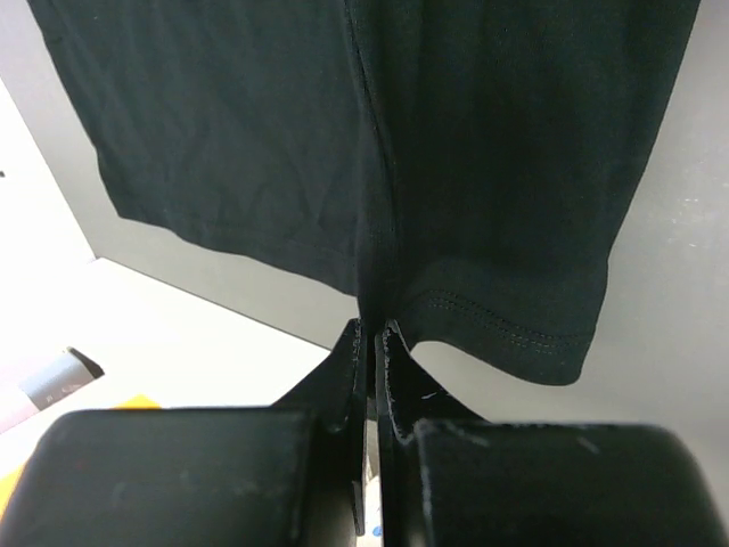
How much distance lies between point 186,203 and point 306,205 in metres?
0.109

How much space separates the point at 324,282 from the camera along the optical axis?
0.833 ft

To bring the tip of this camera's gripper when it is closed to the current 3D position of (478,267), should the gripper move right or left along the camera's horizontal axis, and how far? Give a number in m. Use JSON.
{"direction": "right", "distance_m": 0.044}

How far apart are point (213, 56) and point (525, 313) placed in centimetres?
19.1

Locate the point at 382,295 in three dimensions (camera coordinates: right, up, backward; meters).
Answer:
(0.004, -0.008, -0.158)

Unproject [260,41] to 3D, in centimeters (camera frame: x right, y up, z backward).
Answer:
(-4.9, 10.4, -19.8)

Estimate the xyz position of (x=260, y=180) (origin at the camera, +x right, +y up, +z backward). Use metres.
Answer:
(-0.061, 0.052, -0.247)

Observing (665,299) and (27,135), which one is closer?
(665,299)

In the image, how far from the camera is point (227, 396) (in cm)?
28.4

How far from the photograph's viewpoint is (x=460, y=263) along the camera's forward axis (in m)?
0.186

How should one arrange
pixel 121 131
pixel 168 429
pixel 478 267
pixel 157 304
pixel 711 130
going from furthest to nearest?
pixel 157 304, pixel 121 131, pixel 478 267, pixel 711 130, pixel 168 429

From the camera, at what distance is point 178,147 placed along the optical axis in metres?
0.274

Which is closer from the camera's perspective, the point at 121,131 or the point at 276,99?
the point at 276,99

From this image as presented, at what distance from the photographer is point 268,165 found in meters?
0.237

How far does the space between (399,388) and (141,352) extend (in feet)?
0.988

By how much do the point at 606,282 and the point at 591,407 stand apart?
0.073 meters

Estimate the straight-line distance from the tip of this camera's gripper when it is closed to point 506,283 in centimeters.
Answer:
6.4

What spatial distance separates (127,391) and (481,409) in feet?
0.773

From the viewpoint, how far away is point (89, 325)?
0.368 meters

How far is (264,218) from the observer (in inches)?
10.30

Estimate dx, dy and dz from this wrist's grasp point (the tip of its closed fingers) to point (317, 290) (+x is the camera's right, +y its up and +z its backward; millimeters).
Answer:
(-34, 9, -129)

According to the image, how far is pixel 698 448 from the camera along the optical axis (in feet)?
0.603

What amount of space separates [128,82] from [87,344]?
20.3 centimetres

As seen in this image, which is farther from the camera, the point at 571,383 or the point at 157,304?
the point at 157,304

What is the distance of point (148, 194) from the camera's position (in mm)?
322

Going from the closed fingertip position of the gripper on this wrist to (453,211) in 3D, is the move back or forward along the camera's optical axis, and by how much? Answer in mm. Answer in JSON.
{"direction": "forward", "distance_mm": 29}

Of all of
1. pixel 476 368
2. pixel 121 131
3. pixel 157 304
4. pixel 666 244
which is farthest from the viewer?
pixel 157 304
